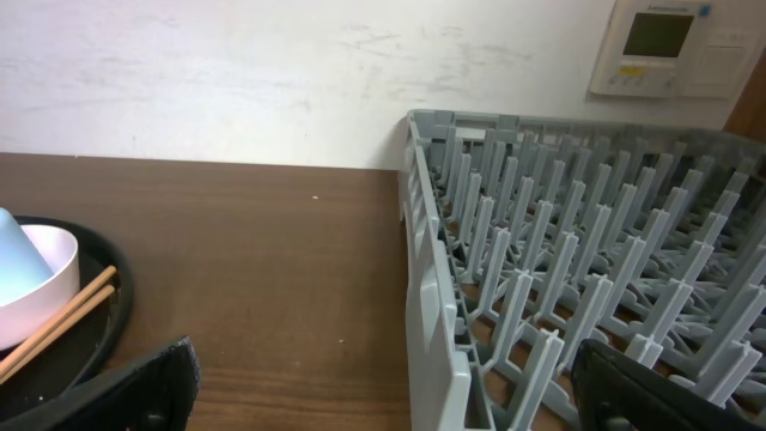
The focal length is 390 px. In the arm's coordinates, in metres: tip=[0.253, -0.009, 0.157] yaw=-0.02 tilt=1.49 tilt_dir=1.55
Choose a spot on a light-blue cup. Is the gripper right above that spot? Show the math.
Light-blue cup: at (25, 271)
Going straight down, the gripper lands: below the picture
Error right in the picture: about -0.265 m
Error up in the picture: about 0.165 m
Picture right, in the arm's axes = (cos(yaw), sin(yaw)) = (cos(-0.02), sin(-0.02)) = (1.000, -0.020)
Picture up, in the arm's axes = (-sin(yaw), cos(yaw)) = (0.020, 1.000)
Move = error right * picture right + error up * picture up = -0.265 * (1.000, -0.020) + 0.165 * (0.020, 1.000) = (-0.262, 0.170) m
New position = tip + move = (0.253, -0.009) + (-0.262, 0.170) = (-0.009, 0.161) m
Distance to move = sqrt((-0.262)^2 + 0.170^2) = 0.312 m
Lined up (within 0.02 m)? 0.312 >= 0.02, so no
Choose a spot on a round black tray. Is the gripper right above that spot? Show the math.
Round black tray: at (73, 358)
Going straight down, the gripper lands: below the picture
Error right in the picture: about -0.218 m
Error up in the picture: about 0.126 m
Picture right, in the arm's axes = (cos(yaw), sin(yaw)) = (cos(-0.02), sin(-0.02)) = (1.000, -0.020)
Picture up, in the arm's axes = (-sin(yaw), cos(yaw)) = (0.020, 1.000)
Move = error right * picture right + error up * picture up = -0.218 * (1.000, -0.020) + 0.126 * (0.020, 1.000) = (-0.215, 0.130) m
New position = tip + move = (0.253, -0.009) + (-0.215, 0.130) = (0.038, 0.121) m
Distance to move = sqrt((-0.215)^2 + 0.130^2) = 0.251 m
Lined up (within 0.02 m)? 0.251 >= 0.02, so no
